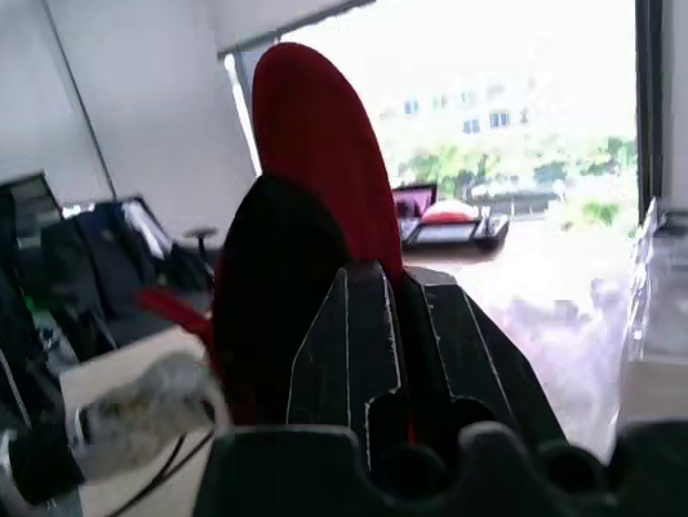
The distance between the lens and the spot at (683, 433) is 2.4 inches.
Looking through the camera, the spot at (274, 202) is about 6.0 inches away.
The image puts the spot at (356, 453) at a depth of 2.4 inches.
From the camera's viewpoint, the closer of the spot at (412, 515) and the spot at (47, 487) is the spot at (412, 515).
